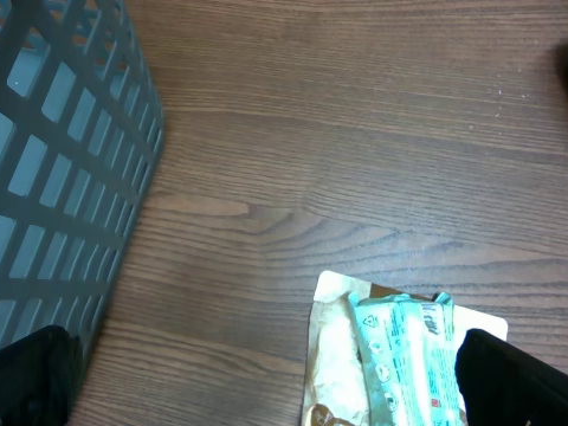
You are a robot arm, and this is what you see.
To line up with the green packet, the gripper must shift right.
The approach depth from the fingertips to the barcode at pixel x=431, y=312 is about 0.158 m.
